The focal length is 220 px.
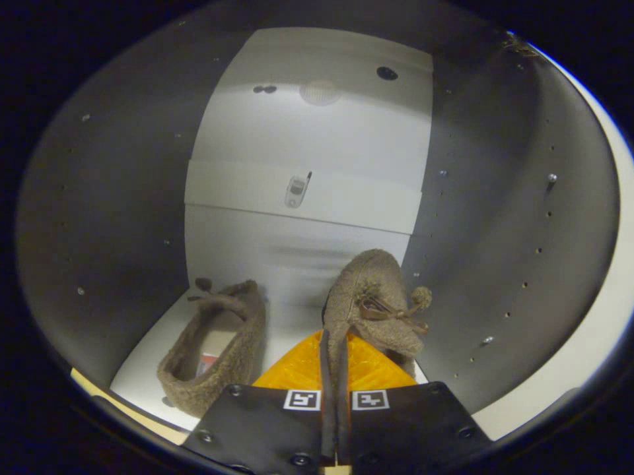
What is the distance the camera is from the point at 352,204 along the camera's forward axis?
0.927 feet

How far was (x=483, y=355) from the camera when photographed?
106 mm

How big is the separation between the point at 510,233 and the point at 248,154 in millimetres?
305

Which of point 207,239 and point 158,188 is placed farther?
point 207,239

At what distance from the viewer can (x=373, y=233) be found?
294 mm

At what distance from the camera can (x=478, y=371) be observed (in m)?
0.10

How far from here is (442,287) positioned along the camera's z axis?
7.55 inches

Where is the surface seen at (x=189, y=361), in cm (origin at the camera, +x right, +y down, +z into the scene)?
(-10.7, 11.2, 12.4)

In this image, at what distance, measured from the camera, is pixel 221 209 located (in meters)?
0.28

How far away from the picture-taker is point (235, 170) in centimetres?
26.5

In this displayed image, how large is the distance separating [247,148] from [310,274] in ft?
0.72

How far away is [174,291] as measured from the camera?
0.26 metres

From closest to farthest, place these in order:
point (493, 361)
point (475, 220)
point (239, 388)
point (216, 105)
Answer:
point (239, 388)
point (493, 361)
point (475, 220)
point (216, 105)

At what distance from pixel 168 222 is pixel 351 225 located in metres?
0.25

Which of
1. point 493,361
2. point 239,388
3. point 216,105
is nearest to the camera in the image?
point 239,388

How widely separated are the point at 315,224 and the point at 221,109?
0.25 m

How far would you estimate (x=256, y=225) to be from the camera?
0.28m

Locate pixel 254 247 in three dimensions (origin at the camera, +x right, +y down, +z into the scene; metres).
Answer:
(-0.087, 0.016, 0.292)

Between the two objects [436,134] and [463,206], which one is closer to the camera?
[463,206]

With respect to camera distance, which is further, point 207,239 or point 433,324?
point 207,239

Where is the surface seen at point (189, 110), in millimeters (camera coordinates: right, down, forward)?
(-174, -193, 200)

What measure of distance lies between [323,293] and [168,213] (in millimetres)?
258

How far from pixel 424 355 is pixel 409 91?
42.8cm
